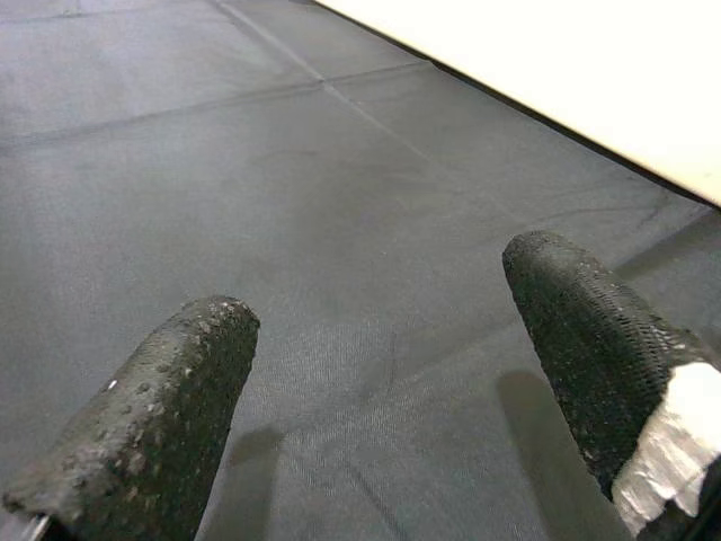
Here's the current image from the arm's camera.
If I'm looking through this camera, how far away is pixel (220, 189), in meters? Roughly 0.220 meters
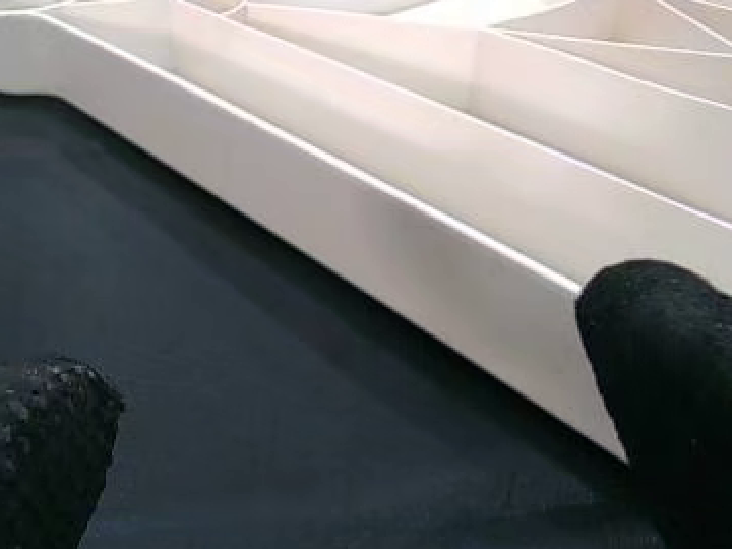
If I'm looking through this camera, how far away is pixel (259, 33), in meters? Roughly 0.307 meters
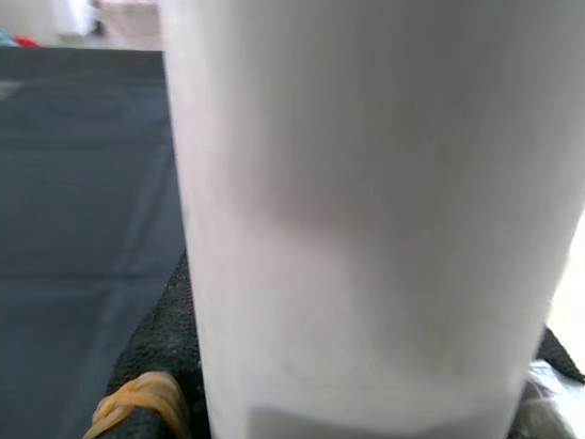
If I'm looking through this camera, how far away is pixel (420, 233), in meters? Roughly 0.049 meters
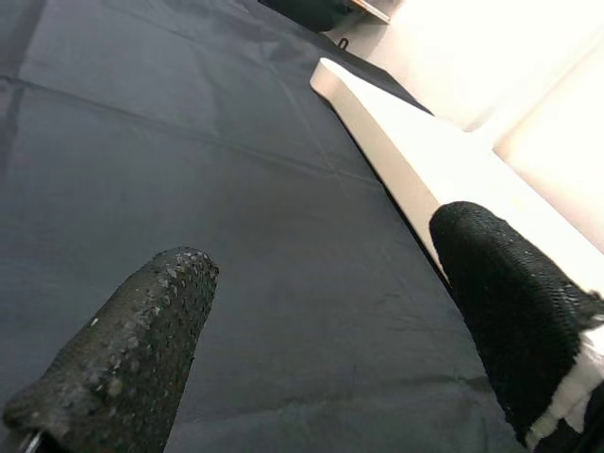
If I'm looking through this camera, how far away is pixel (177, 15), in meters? Roughly 0.471 meters
